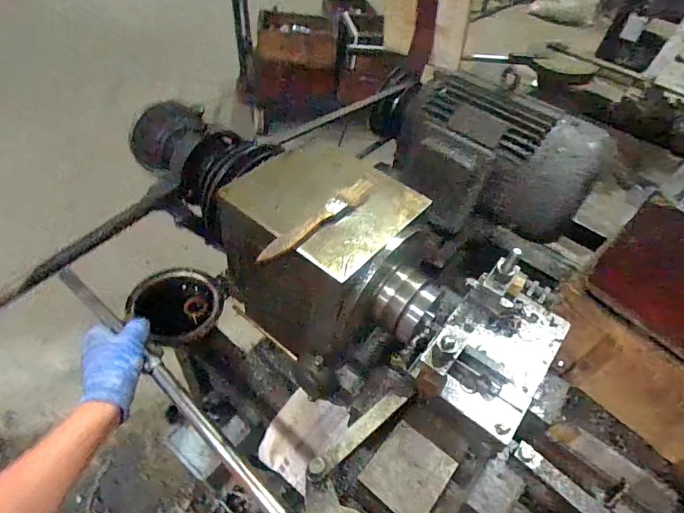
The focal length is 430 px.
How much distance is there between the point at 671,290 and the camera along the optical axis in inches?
19.91

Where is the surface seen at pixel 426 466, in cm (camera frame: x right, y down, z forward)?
(8.3, 20.4, 41.3)

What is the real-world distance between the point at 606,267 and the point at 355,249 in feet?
1.171

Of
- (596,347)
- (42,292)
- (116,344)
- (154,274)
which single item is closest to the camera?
(116,344)

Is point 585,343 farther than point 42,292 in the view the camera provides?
Yes

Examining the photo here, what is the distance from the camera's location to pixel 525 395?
0.427m

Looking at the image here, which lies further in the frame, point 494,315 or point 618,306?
point 618,306

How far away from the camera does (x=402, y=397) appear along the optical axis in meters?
0.442

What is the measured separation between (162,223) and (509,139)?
1.752 feet

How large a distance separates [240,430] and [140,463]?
0.827m

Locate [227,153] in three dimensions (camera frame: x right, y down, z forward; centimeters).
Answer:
(-15.9, -14.2, 58.9)

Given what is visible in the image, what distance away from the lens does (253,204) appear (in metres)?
0.470

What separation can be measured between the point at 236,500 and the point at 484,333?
909 millimetres

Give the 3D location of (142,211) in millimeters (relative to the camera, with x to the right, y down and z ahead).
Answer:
(-265, -60, 564)

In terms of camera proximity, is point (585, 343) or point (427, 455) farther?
point (585, 343)

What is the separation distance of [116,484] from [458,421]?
115.2cm

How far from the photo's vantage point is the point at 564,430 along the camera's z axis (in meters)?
0.496

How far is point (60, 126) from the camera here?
1.549 feet

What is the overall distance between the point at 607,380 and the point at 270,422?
47.7 cm

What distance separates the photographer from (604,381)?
23.68 inches

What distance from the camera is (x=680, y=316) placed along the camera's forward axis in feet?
1.649

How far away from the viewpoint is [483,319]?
0.485m

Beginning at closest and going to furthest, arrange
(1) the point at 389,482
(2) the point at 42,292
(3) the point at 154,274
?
(1) the point at 389,482 < (2) the point at 42,292 < (3) the point at 154,274
